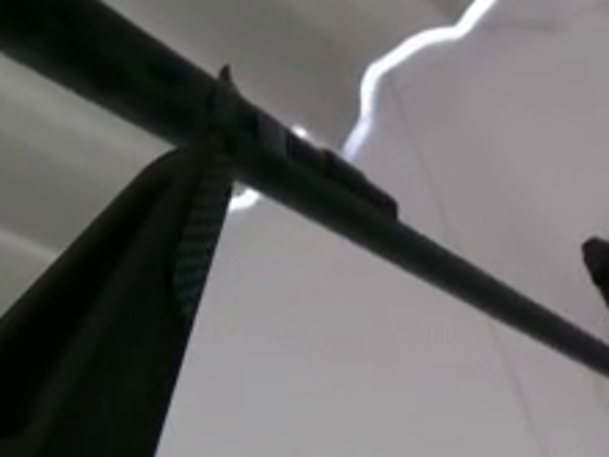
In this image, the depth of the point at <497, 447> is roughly 94 centimetres.
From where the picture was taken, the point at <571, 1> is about 110 centimetres away.
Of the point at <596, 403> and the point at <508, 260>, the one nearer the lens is the point at <596, 403>.
